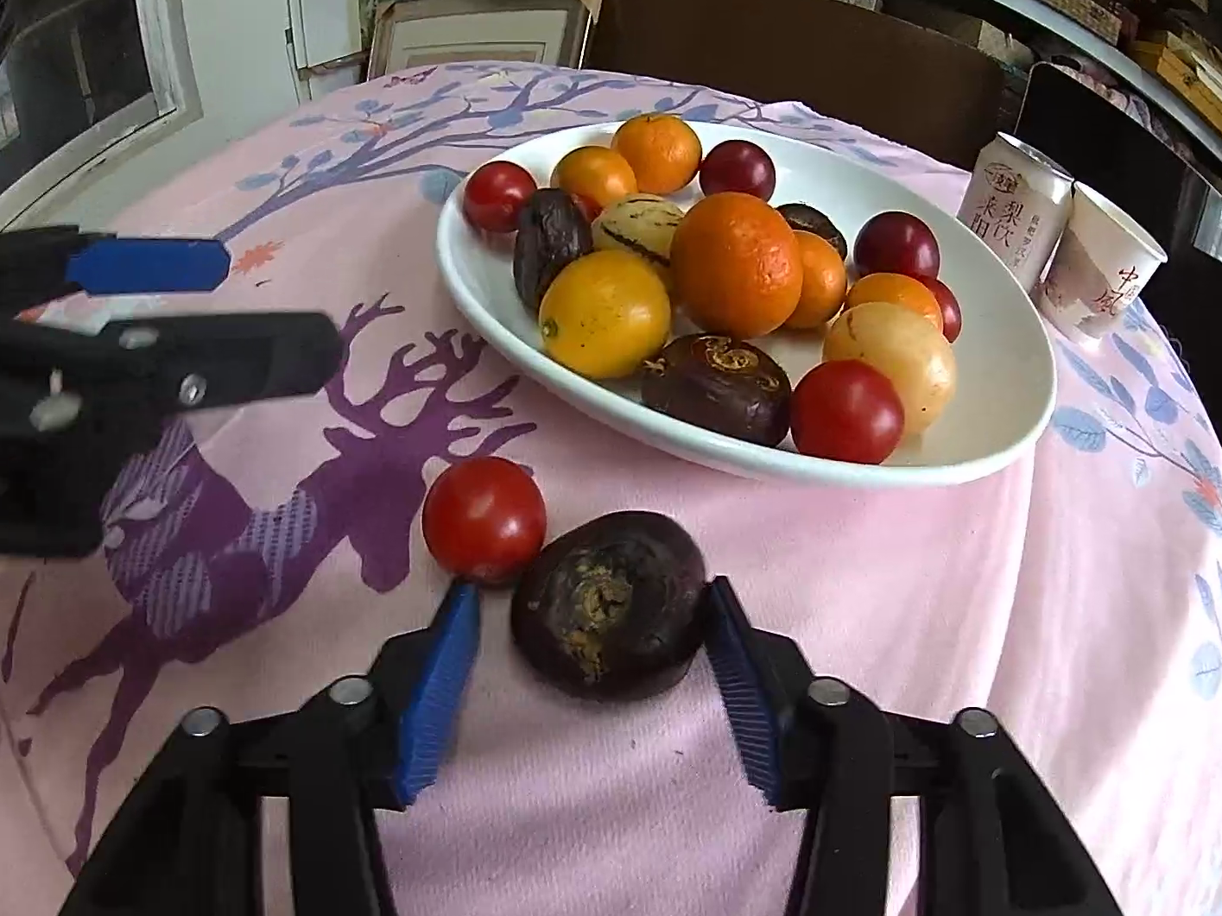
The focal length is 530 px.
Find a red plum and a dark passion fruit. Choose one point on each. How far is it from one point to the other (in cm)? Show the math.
Red plum: pixel (484, 520), depth ~ 11.6 cm
Dark passion fruit: pixel (609, 606), depth ~ 10.8 cm
Offset in the image plane ~ 3.2 cm
Depth offset = 11.6 - 10.8 = 0.8 cm
Distance = sqrt(offset in the image plane**2 + depth offset**2) = sqrt(3.2**2 + 0.8**2) = 3.3 cm
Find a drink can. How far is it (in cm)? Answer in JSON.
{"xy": [1017, 213], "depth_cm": 19.7}
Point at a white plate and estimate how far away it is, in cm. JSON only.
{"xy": [1013, 394], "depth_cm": 14.6}
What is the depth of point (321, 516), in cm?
14.0
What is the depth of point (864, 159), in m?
0.341
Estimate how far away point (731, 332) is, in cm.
14.7
